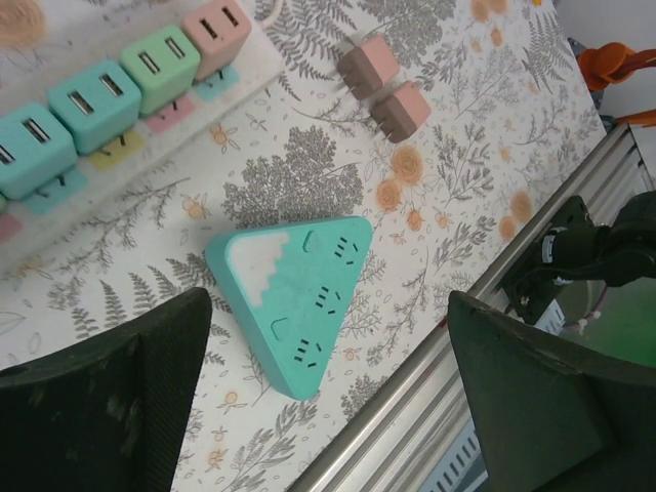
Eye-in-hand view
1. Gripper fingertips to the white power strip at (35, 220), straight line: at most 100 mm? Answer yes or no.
No
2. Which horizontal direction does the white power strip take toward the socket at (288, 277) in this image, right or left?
Right
